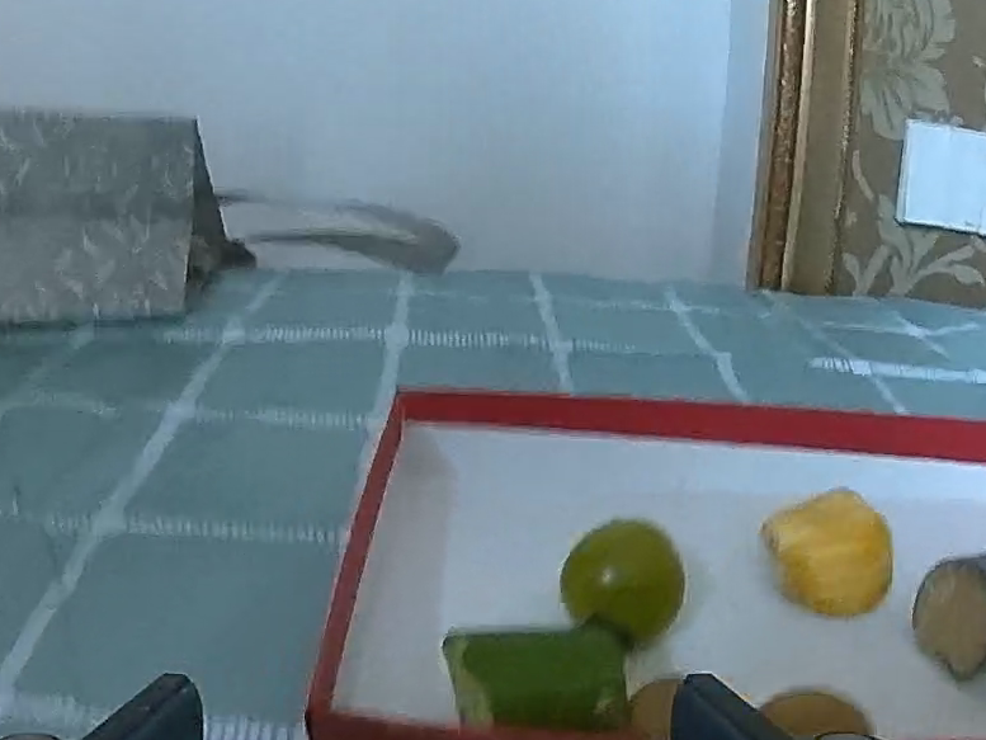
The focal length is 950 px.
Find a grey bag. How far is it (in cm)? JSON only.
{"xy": [20, 216], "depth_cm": 50.8}
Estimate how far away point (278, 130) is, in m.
0.786
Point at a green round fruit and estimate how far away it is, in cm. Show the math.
Location: (621, 578)
Opposite edges: (570, 553), (681, 602)
Span in pixels = sqrt((681 - 570)**2 + (602 - 553)**2) = 121 px
True span ~ 3.5 cm
Depth = focal length * true span / span in pixels = 950 * 3.5 / 121 = 27.5 cm
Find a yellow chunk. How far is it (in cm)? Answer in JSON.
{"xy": [831, 542], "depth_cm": 28.0}
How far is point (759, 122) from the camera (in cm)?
70.6
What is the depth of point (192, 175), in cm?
51.9
